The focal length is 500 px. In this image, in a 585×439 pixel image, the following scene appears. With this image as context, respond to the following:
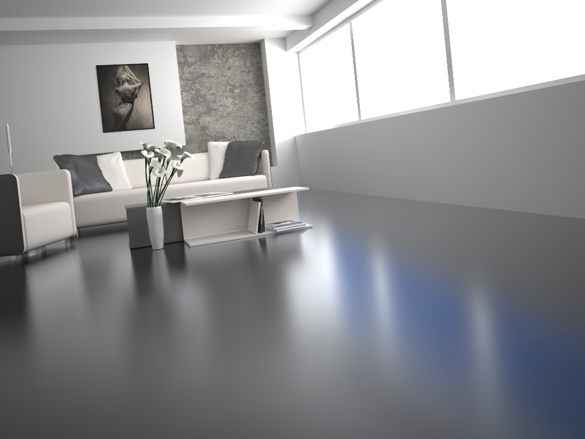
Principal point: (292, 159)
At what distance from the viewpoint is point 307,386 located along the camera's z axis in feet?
4.31

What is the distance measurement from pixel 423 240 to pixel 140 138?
18.3 ft

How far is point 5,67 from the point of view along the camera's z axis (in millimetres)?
7067

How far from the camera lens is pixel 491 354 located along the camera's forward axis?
1397mm

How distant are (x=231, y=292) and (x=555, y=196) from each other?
2368 millimetres

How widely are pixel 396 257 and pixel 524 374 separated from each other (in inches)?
55.2

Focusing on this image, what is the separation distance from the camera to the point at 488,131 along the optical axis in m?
3.96

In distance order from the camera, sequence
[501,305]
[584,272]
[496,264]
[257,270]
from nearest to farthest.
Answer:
[501,305], [584,272], [496,264], [257,270]

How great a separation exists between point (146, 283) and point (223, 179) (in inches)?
119

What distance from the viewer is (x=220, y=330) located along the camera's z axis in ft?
5.95

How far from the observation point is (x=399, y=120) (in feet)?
17.1

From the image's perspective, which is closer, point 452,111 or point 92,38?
point 452,111

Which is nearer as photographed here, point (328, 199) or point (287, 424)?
point (287, 424)

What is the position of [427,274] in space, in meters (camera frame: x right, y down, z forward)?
(0.61, 0.52, 2.27)

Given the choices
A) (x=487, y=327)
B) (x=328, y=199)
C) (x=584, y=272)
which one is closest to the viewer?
(x=487, y=327)

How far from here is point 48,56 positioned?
7244 mm

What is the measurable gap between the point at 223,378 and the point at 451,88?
12.7 ft

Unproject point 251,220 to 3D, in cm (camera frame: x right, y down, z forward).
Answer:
(-32, 48, 395)

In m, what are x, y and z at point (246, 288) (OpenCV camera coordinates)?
(-0.21, 0.60, 2.35)

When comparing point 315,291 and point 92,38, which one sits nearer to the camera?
point 315,291

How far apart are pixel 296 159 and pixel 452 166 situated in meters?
4.19

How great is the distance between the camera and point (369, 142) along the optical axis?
588 cm

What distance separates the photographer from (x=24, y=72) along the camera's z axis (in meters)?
7.14
